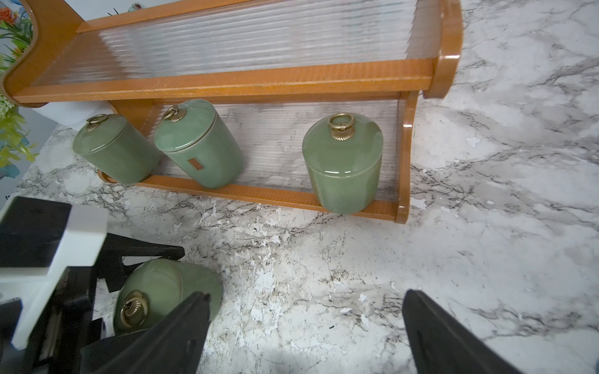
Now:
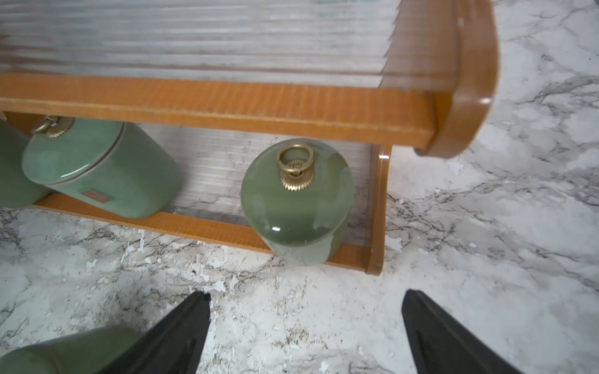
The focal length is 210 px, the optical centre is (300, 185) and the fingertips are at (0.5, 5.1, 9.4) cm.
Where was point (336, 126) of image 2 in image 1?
[373, 80]
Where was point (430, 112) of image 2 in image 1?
[429, 68]
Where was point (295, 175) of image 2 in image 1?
[342, 130]
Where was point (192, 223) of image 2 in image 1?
[255, 190]
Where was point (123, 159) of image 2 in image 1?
[212, 139]
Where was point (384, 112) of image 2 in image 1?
[402, 70]
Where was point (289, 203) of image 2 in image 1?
[337, 151]
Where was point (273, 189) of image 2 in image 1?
[325, 142]
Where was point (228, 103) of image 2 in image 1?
[307, 75]
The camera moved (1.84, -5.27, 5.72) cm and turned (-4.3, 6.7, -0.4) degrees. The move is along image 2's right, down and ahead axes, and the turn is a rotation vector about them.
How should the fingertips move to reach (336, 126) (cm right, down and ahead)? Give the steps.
In image 1: (373, 80)
Lens distortion: small, but non-square pixels can throw off triangulation
Depth by eye ≈ 7.9 cm
Right of the camera = (x - centre x) · depth / focal length = (336 - 300) · 7.9 / 210 = 1.4 cm
Down from the camera = (y - centre y) · depth / focal length = (126 - 185) · 7.9 / 210 = -2.2 cm
From the fingertips = (right, down, depth) - fingertips = (1.4, -2.2, 7.9) - (0.5, 5.1, 9.4) = (0.9, -7.3, -1.5) cm
Between the fingers? no
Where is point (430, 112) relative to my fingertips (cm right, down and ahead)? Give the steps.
In image 1: (429, 68)
Lens distortion: small, but non-square pixels can throw off triangulation
Depth by eye ≈ 7.6 cm
Right of the camera = (x - centre x) · depth / focal length = (430 - 300) · 7.6 / 210 = 4.7 cm
Down from the camera = (y - centre y) · depth / focal length = (112 - 185) · 7.6 / 210 = -2.6 cm
From the fingertips = (right, down, depth) - fingertips = (4.7, -2.6, 7.6) - (0.5, 5.1, 9.4) = (4.2, -7.7, -1.8) cm
Between the fingers? no
